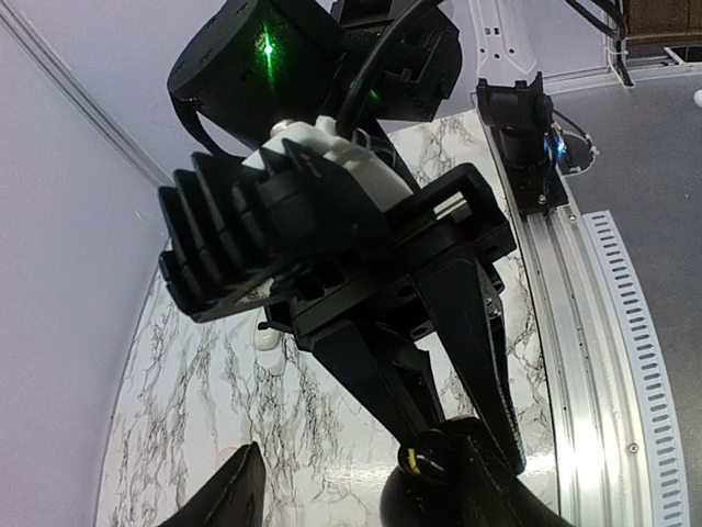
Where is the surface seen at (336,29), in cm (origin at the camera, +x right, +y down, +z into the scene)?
(-1.0, -11.3, 14.8)

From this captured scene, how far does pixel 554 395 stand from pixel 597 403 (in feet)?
0.149

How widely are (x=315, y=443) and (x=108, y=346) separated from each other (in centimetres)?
50.7

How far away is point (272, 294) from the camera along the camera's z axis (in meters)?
0.085

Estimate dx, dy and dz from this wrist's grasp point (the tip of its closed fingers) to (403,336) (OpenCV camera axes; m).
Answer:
(0.019, -0.025, 0.065)

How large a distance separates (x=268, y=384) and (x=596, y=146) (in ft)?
1.862

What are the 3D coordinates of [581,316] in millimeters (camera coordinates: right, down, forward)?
(236, 48, 341)

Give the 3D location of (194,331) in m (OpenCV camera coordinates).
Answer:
(-0.274, 0.100, 0.577)

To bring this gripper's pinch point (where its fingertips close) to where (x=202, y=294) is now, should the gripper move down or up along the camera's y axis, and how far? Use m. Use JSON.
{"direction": "up", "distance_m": 0.049}

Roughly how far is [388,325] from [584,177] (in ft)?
1.409

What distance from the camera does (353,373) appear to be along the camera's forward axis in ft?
0.407

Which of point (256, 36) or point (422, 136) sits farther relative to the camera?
point (422, 136)

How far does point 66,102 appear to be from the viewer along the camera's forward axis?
56.9cm

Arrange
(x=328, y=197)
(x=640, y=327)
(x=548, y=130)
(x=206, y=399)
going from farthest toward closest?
(x=206, y=399) → (x=548, y=130) → (x=640, y=327) → (x=328, y=197)

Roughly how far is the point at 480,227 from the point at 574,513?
297 mm

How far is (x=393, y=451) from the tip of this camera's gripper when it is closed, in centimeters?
29.0

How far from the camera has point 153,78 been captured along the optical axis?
0.595 metres

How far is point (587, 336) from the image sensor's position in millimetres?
327

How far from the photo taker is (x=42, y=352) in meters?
0.479

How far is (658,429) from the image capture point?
0.807ft

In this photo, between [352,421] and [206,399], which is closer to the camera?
[352,421]

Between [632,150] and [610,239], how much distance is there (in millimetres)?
171

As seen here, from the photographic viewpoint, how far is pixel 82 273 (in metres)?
0.592

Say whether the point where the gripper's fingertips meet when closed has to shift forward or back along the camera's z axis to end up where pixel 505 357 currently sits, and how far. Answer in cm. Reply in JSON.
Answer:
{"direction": "forward", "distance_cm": 4.5}

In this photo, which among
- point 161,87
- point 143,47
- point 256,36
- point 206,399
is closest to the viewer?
point 256,36

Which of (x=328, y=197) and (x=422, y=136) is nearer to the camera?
(x=328, y=197)

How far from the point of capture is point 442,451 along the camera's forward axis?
10.0 cm
